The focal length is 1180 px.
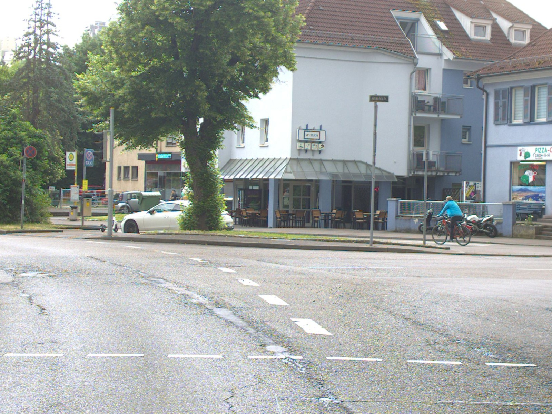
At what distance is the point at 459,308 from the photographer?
52.4ft

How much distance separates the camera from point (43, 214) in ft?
148

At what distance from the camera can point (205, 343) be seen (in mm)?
11516

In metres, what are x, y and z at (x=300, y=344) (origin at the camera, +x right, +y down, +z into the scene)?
(0.24, 1.34, 11.57)

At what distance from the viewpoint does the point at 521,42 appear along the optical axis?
2480 inches

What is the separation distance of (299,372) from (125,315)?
4.41 m

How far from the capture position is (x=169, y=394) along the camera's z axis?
8634 millimetres

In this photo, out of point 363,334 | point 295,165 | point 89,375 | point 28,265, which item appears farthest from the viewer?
point 295,165

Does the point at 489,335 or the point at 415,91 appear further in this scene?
the point at 415,91

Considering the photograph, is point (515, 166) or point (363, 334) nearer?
point (363, 334)

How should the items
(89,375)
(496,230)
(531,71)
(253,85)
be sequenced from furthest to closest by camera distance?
(531,71) → (496,230) → (253,85) → (89,375)

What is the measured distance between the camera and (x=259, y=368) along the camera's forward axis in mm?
9792

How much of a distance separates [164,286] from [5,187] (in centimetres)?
2638

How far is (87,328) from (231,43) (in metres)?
25.1

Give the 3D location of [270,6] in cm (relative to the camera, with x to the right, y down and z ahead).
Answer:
(-16, -572, 3393)

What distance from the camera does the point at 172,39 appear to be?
131 feet

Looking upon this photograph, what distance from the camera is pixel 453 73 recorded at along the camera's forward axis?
60440 mm

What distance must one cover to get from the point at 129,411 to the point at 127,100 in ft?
103

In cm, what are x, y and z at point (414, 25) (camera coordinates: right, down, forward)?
(748, -970, 6369)

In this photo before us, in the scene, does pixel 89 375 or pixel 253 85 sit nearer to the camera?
pixel 89 375

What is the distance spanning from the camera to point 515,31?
2497 inches

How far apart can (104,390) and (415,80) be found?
1997 inches

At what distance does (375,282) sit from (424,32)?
44.0 meters
